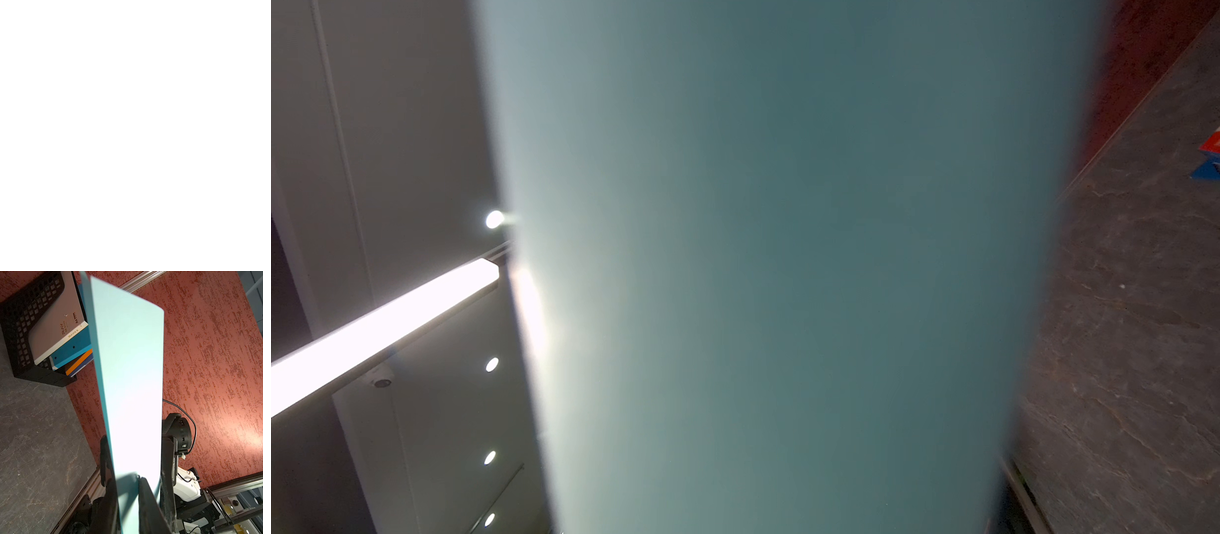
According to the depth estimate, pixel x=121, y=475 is 3.1 inches from the camera.
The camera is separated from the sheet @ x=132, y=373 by 2.8 inches.
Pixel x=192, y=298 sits 27.4 inches from the camera.
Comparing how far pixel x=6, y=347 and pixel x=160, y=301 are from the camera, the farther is pixel x=160, y=301.
